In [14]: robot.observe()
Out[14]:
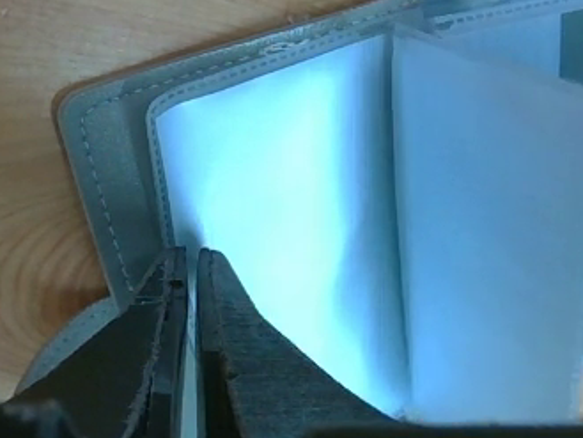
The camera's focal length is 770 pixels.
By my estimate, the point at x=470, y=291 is 16.0 cm from the camera.
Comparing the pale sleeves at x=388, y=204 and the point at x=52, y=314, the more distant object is the pale sleeves at x=388, y=204.
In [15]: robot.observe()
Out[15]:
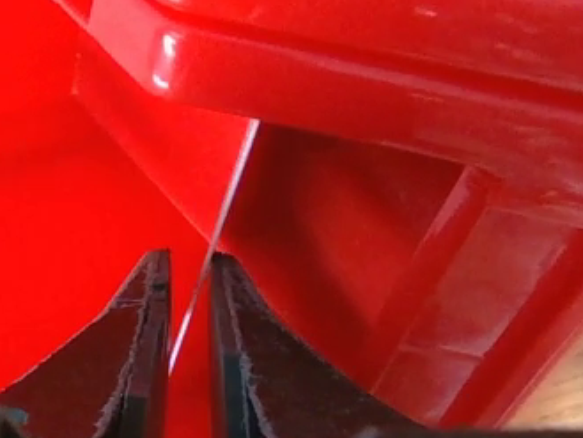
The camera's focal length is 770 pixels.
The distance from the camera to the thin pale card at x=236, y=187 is 18.6 cm.
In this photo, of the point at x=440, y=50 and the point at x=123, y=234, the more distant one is the point at x=123, y=234.
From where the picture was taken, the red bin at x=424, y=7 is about 7.2 cm away.
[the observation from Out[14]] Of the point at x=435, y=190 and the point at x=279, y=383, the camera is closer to the point at x=279, y=383.
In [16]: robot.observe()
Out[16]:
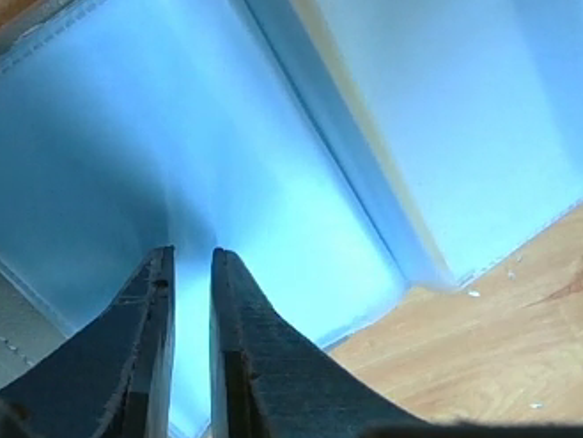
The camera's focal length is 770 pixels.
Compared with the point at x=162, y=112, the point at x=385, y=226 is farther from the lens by 2.9 cm.
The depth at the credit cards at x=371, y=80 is 13.5 cm.
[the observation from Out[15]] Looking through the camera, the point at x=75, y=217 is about 20.6 cm away.
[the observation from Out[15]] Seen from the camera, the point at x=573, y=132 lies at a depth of 8.2 cm.
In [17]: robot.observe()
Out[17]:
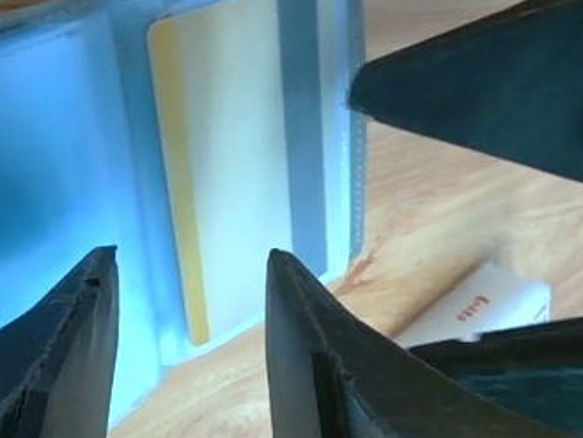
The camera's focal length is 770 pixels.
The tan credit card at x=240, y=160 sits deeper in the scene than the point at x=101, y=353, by 7.0 cm.
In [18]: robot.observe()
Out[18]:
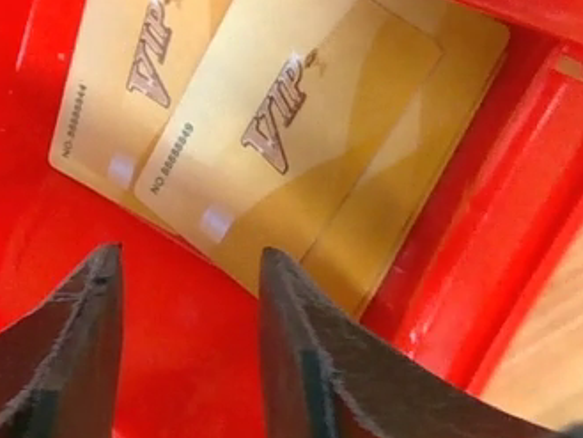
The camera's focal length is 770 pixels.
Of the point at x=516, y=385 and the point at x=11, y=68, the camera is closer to the point at x=516, y=385.
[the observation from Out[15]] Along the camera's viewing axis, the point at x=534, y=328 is 10.7 cm out.
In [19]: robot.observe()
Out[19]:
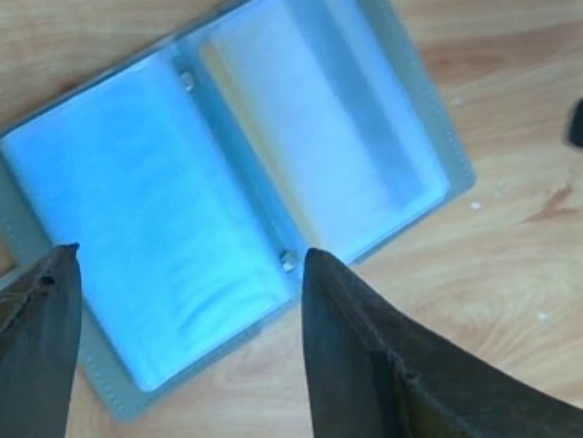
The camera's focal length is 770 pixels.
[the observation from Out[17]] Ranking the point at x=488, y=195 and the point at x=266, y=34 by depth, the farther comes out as the point at x=488, y=195.
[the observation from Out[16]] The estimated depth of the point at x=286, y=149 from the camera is 14.6 cm.
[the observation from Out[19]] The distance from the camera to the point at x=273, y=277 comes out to 26.4 cm.
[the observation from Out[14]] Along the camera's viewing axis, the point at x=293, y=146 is 15.3 cm out.
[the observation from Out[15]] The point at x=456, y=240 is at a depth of 9.8 cm.
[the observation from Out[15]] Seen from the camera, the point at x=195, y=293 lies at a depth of 18.7 cm.
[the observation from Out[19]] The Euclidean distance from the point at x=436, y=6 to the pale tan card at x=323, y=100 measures 6.4 cm.
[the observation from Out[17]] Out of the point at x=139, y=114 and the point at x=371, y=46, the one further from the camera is the point at x=371, y=46.
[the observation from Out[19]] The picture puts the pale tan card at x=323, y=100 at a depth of 26.6 cm.
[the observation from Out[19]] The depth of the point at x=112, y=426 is 25.9 cm.
